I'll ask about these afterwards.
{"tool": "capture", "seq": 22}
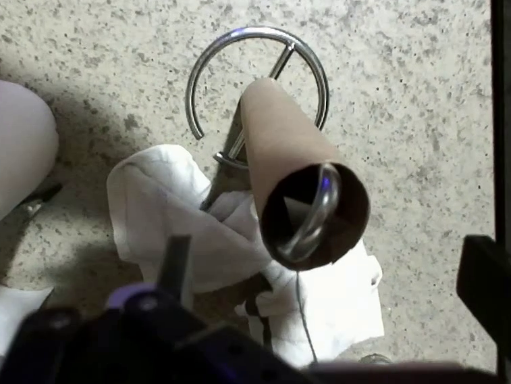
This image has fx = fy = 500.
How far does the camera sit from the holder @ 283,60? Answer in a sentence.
It's roughly 44.6 centimeters from the lens.
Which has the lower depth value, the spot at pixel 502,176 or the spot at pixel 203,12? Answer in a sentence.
The spot at pixel 203,12 is in front.
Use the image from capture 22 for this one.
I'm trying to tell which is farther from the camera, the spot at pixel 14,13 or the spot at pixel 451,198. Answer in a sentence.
The spot at pixel 451,198 sits farther back.
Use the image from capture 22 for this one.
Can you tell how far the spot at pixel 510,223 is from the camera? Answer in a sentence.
I'd estimate 50.0 centimeters.
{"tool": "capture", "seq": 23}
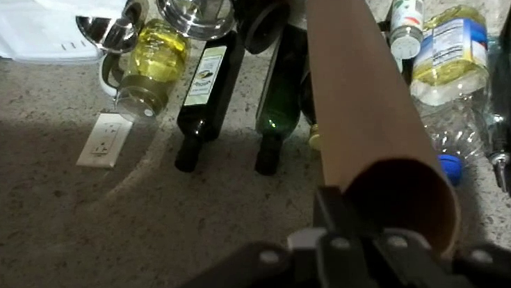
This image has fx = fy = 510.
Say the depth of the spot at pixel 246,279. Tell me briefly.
Maybe 11.1 centimeters.
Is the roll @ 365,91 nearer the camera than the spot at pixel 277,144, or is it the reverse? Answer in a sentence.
Pretty sure it's the roll @ 365,91.
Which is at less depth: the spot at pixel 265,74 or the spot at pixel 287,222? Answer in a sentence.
The spot at pixel 287,222 is nearer.
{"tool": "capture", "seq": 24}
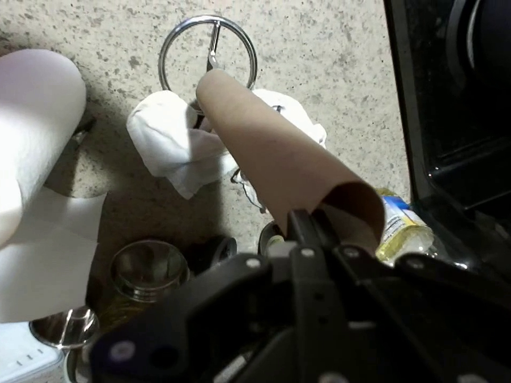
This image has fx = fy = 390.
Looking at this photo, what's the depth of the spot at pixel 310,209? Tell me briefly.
About 16.6 centimeters.
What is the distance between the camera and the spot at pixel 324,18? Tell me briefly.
53.2 centimeters from the camera.
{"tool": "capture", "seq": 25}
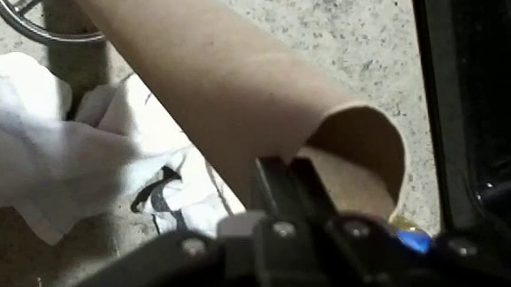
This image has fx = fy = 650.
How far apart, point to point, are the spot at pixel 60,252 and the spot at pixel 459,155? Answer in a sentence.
It comes to 36.7 centimeters.
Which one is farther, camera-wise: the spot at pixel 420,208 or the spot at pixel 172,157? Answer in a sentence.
The spot at pixel 420,208 is the farther one.
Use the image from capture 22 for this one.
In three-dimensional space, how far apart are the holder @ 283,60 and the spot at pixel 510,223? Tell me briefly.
Roughly 27.5 centimeters in a straight line.
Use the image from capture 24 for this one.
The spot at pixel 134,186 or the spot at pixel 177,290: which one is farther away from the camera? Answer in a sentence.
It's the spot at pixel 134,186.
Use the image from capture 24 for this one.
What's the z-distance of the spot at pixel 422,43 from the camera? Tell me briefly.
53.4 centimeters.
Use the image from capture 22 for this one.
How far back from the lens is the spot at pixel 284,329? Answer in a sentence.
I'd say 49.0 centimeters.
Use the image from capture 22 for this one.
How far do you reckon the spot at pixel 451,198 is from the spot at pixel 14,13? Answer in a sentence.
I get 45.1 centimeters.
